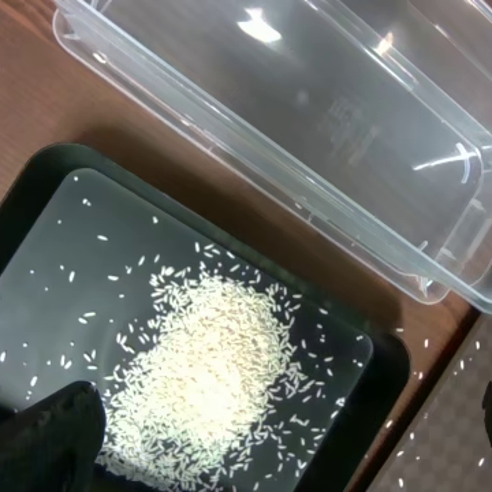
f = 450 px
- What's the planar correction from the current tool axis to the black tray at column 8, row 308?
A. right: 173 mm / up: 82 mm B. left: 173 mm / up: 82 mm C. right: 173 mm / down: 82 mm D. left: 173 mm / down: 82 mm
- D.
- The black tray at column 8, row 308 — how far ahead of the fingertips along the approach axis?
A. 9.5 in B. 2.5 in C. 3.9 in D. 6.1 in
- D.
